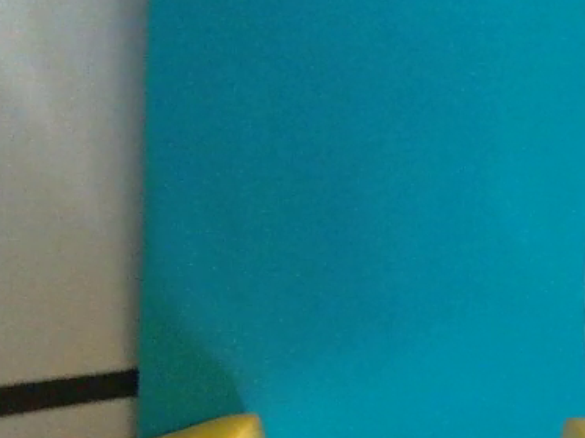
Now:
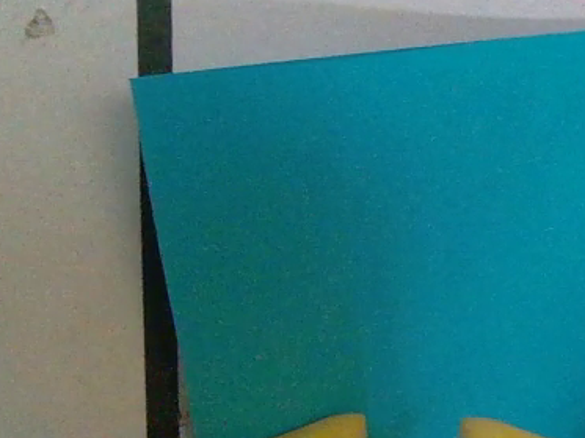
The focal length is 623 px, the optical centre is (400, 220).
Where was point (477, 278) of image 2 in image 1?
[449, 148]
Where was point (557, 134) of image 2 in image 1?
[520, 40]
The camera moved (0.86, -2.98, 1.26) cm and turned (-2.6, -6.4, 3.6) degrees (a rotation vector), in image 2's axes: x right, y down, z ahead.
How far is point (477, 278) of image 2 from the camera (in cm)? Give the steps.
Same point in image 1: (449, 148)
Lens distortion: small
Without the rotation = (449, 148) rotated by (2.6, 6.4, -3.6) degrees = (515, 113)
Parallax in y = 113 − 278 = -165 px
Pixels from centre = 113 − 220 = -107 px
Depth = (focal length × move down − pixels from centre × move ahead) / parallax = (623 × (-2.98) − (-107) × 1.26) / (-165) = (-1856.54 − (-134.82)) / (-165) = -1721.72 / (-165) = 10.4 cm
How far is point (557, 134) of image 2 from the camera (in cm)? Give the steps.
Same point in image 1: (520, 40)
Lens distortion: small
Without the rotation = (520, 40) rotated by (2.6, 6.4, -3.6) degrees = (583, -6)
Parallax in y = -6 − 134 = -140 px
Pixels from centre = -6 − 220 = -226 px
Depth = (focal length × move down − pixels from centre × move ahead) / parallax = (623 × (-2.98) − (-226) × 1.26) / (-140) = (-1856.54 − (-284.76)) / (-140) = -1571.78 / (-140) = 11.2 cm
